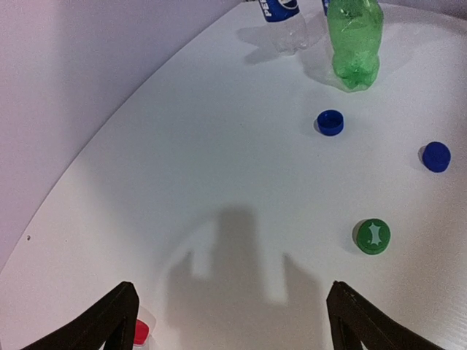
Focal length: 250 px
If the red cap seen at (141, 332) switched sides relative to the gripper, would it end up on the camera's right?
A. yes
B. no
A.
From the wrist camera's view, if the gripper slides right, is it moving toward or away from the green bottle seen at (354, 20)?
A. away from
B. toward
B.
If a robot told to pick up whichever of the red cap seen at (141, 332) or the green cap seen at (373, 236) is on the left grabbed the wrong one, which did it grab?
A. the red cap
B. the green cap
B.
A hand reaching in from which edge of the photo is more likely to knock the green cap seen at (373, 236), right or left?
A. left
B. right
B.
